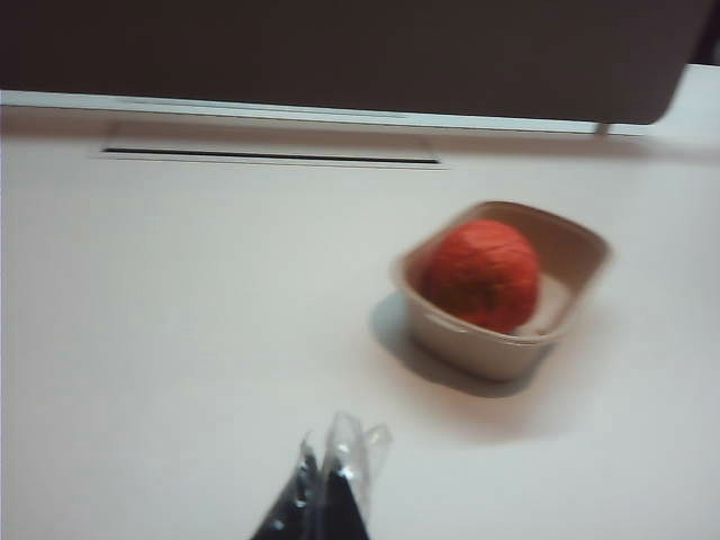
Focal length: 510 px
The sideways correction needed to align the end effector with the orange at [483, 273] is 0.08 meters to the right.
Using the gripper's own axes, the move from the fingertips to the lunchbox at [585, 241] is 0.18 meters to the right, 0.10 meters down and 0.30 meters forward.
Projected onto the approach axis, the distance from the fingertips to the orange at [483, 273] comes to 0.21 meters.
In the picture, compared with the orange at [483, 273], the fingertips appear lower.
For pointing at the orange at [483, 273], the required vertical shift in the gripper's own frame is down.
